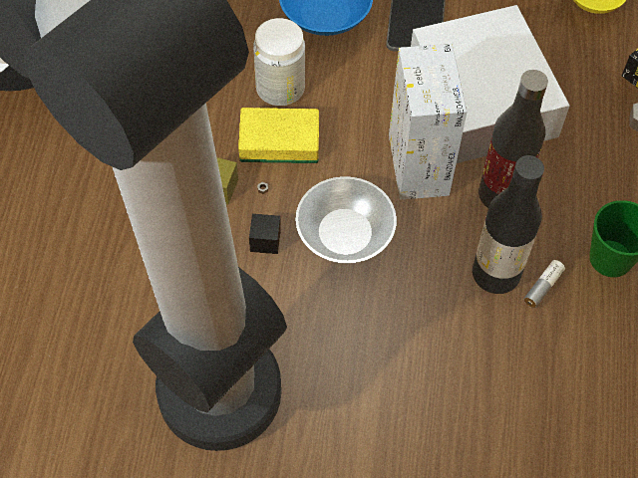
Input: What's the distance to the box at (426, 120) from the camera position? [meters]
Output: 1.27 m.
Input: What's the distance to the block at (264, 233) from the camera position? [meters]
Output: 1.35 m.
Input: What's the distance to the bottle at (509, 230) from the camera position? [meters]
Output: 1.23 m.
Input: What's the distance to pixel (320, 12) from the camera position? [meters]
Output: 1.57 m.
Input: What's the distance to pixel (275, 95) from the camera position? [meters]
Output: 1.46 m.
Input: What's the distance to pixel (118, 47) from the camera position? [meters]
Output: 0.74 m.
